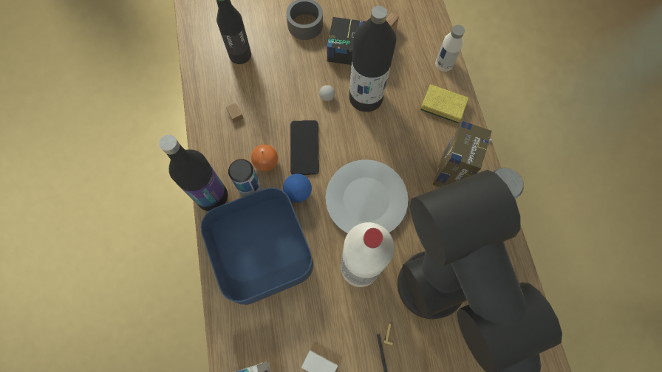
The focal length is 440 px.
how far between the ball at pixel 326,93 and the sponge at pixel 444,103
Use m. around 0.295 m
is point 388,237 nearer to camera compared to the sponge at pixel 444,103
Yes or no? yes
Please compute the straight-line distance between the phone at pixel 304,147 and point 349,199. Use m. around 0.170 m
